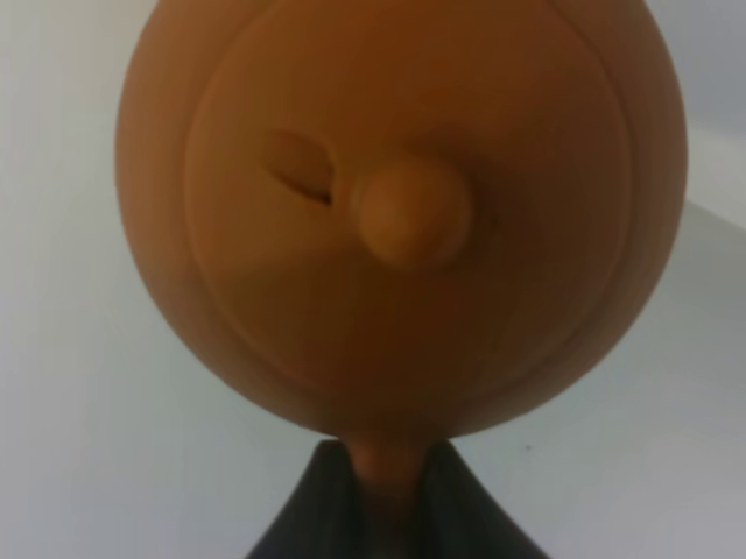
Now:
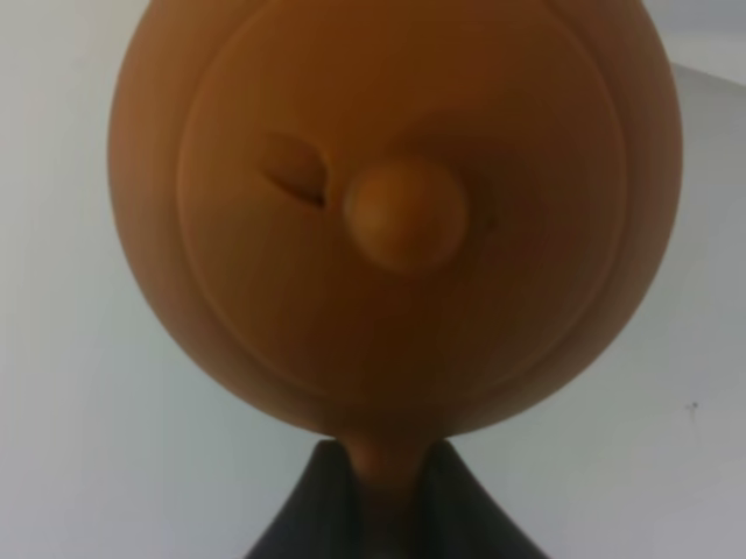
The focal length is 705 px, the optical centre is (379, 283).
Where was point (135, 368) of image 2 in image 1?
out of view
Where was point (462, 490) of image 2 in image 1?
on the gripper
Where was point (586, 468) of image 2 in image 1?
hidden
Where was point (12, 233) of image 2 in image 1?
out of view
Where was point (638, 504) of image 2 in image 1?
hidden
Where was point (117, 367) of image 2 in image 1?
out of view
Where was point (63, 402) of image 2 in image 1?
out of view
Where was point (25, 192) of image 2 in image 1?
out of view
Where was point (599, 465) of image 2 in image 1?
hidden
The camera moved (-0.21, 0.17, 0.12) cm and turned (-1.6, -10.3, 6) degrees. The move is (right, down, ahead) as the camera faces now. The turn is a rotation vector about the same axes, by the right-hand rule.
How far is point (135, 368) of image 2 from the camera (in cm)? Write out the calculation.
In image 1: out of view, so can't triangulate
Depth ≈ 29.3 cm
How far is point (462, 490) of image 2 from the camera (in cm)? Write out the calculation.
In image 1: it moves with the camera, so can't triangulate
Depth ≈ 9.8 cm
